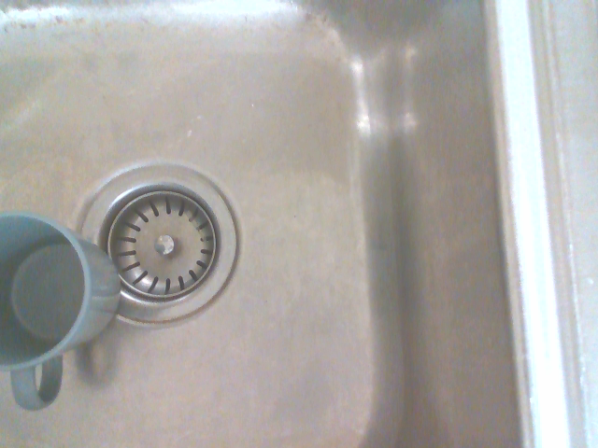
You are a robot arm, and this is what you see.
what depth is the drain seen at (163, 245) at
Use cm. 38.4 cm.
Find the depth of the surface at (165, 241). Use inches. 15.1 in.
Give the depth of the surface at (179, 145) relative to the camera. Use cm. 39.1 cm.
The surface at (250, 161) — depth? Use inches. 15.4 in.
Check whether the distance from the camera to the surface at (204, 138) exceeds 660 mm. No.
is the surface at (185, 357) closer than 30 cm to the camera No.
